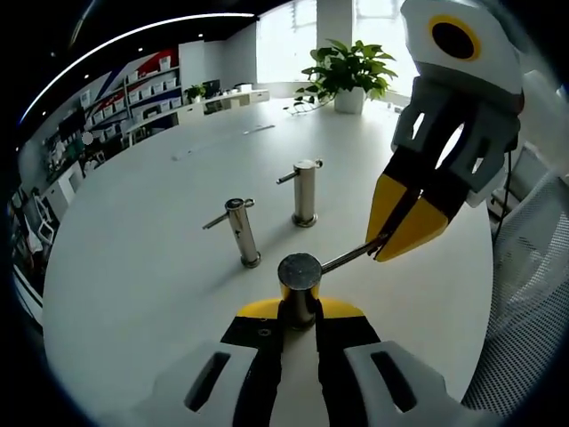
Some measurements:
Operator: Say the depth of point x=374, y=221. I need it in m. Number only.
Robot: 0.107
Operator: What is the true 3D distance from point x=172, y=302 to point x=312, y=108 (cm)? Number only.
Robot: 87.2
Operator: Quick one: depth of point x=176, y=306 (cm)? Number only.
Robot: 12.2
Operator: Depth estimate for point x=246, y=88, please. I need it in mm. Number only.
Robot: 2990
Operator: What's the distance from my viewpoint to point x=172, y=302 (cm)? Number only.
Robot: 12.4
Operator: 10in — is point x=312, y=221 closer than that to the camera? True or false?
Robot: True
